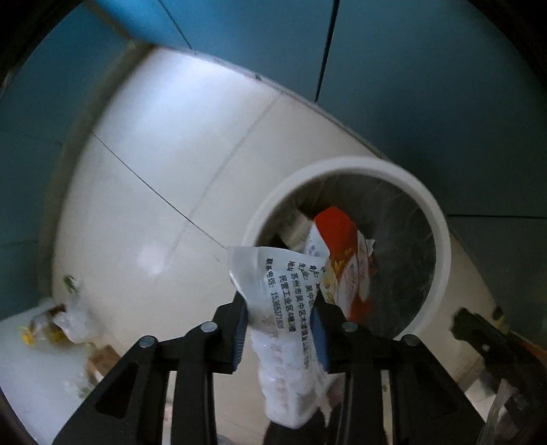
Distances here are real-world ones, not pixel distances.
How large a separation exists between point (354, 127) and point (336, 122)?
1.51 inches

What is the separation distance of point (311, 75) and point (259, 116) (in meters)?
0.22

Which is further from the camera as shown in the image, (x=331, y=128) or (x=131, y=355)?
(x=331, y=128)

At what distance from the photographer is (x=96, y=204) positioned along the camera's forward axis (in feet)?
1.58

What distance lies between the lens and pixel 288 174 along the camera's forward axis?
41.6cm

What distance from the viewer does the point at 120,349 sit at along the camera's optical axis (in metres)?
0.51

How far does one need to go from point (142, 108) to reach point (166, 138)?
16.9 cm

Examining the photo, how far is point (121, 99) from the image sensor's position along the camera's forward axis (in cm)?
45.2

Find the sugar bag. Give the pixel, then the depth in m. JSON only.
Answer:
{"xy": [287, 308], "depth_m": 0.097}

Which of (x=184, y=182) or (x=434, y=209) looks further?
(x=184, y=182)

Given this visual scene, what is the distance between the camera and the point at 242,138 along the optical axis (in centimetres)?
42.5

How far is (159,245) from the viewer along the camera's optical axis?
1.528 feet

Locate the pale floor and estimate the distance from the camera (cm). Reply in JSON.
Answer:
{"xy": [153, 171], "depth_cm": 45.5}

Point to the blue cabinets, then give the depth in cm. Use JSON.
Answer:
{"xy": [410, 85], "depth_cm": 13.1}

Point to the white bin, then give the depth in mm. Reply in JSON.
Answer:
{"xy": [440, 219], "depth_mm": 156}

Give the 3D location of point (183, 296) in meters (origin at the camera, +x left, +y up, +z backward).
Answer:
(0.226, -0.159, -0.467)

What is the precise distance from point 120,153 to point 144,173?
13.6cm

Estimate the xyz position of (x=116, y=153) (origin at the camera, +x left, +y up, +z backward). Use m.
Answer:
(0.473, 0.236, -0.464)

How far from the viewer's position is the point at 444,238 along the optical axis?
0.16 meters

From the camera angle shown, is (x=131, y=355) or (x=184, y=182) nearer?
(x=131, y=355)

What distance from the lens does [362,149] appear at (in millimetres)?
387
